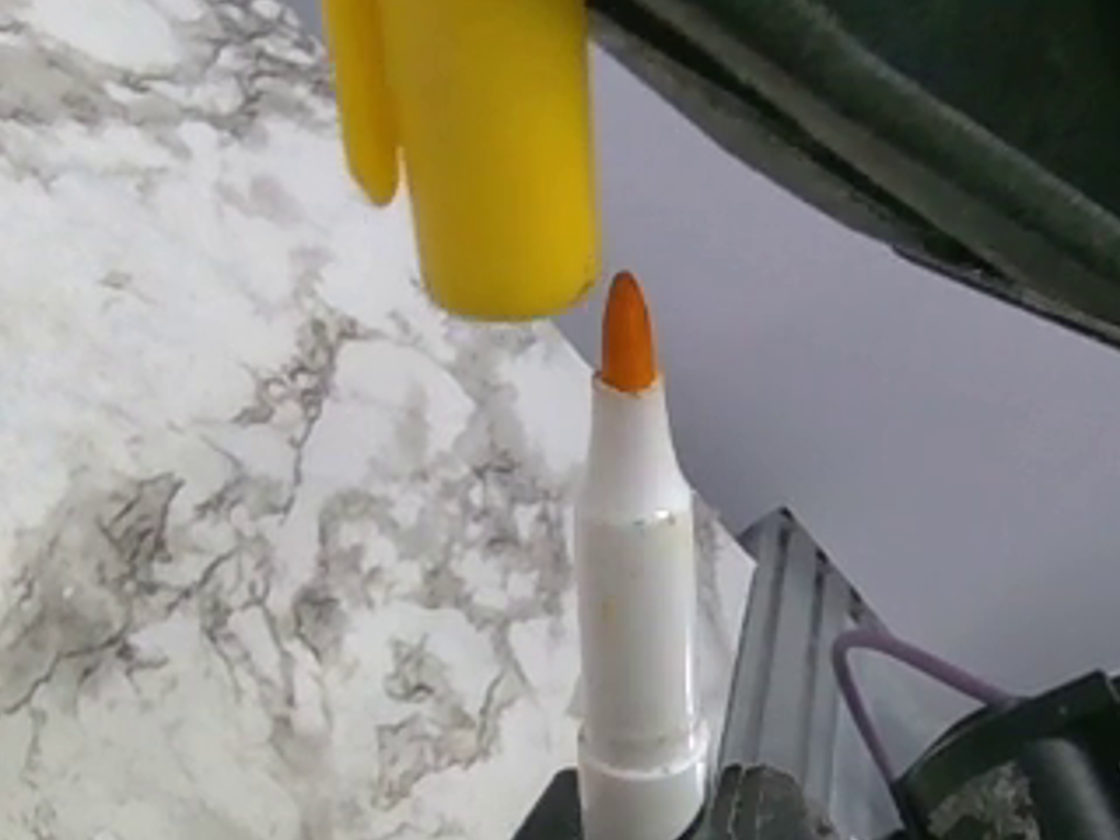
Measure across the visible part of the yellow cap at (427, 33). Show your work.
Actual size ≈ 1.4 cm
Edges: (335, 49), (581, 9)
Apparent size = √((581 - 335)² + (49 - 9)²) = 249 px
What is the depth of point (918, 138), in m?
0.095
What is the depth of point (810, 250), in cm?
69.1
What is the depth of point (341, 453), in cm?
46.7
